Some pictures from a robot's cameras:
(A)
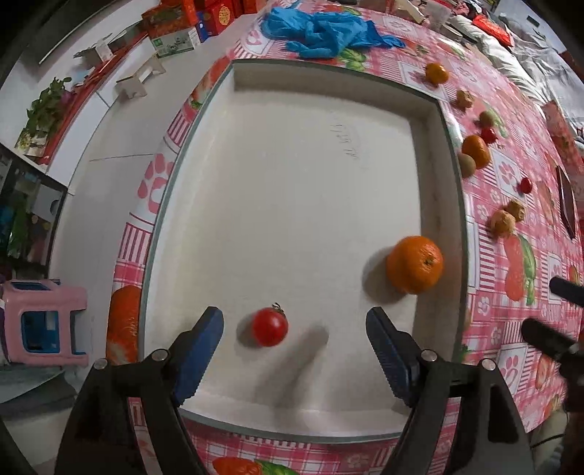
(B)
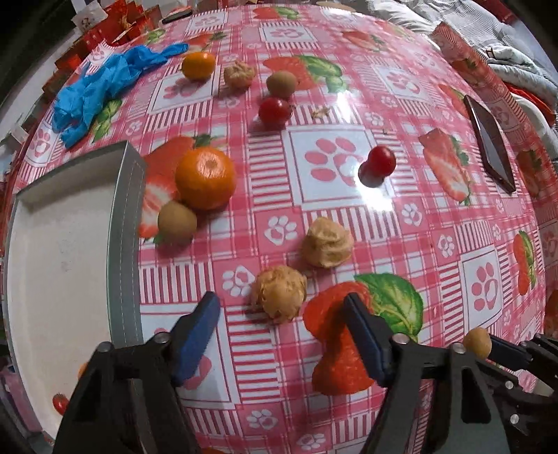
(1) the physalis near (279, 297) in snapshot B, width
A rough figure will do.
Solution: about 3 centimetres
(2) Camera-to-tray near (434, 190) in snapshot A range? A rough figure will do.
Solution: about 17 centimetres
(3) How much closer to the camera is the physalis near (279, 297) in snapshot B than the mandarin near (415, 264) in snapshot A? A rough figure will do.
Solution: 2 centimetres
